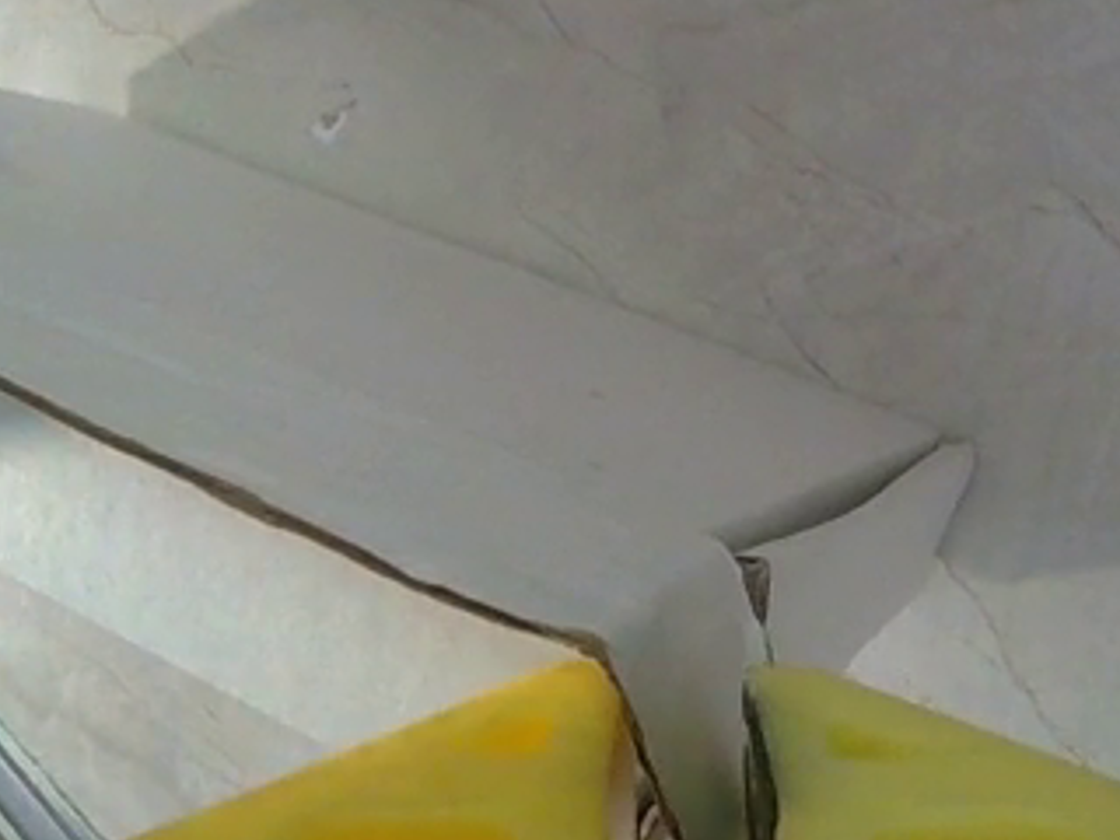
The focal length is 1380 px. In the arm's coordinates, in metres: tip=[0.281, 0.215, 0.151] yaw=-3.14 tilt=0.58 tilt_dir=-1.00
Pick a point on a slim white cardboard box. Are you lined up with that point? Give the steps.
Slim white cardboard box: pixel (551, 509)
Going straight down, the gripper lands at: (691, 737)
Error right in the picture ≈ -0.014 m
Error up in the picture ≈ 0.014 m
Picture right, in the arm's axes = (cos(yaw), sin(yaw)) = (cos(-3.14), sin(-3.14)) = (-1.000, -0.002)
Picture up, in the arm's axes = (-sin(yaw), cos(yaw)) = (0.002, -1.000)
Move = error right · picture right + error up · picture up = -0.014 · (-1.000, -0.002) + 0.014 · (0.002, -1.000) = (0.014, -0.014) m
Target = tip + move = (0.281, 0.215) + (0.014, -0.014) = (0.295, 0.201) m
Length of the move = √(0.014² + (-0.014)²) = 0.01980 m
Lined up (within 0.02 m)? 0.01980 < 0.02, so yes
